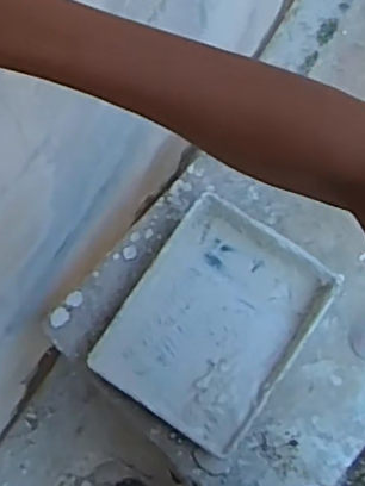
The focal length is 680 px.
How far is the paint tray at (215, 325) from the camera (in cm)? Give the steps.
Endpoints: (277, 233), (153, 413)
Actual span ≈ 37.0 cm
Apparent span = √((277 − 153)² + (413 − 233)²) = 219 px
Distance from the camera = focal length × actual span / apparent span = 680 × 37.0 / 219 = 114.9 cm
